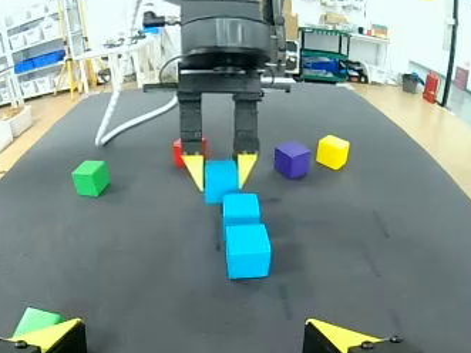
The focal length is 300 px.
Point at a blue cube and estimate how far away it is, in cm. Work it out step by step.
Location: (248, 249)
Opposite edges: (247, 226), (250, 278)
Apparent size = √((250 − 247)² + (278 − 226)²) = 52 px
Actual size ≈ 4.0 cm
Distance = focal length × actual size ÷ apparent size = 300 × 4.0 ÷ 52 = 23.1 cm
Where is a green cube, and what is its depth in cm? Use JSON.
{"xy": [90, 178], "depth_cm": 31.3}
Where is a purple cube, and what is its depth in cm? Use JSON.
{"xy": [292, 157], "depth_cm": 31.7}
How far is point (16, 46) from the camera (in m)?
3.362
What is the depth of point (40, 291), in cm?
22.2
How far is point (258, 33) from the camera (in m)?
0.183
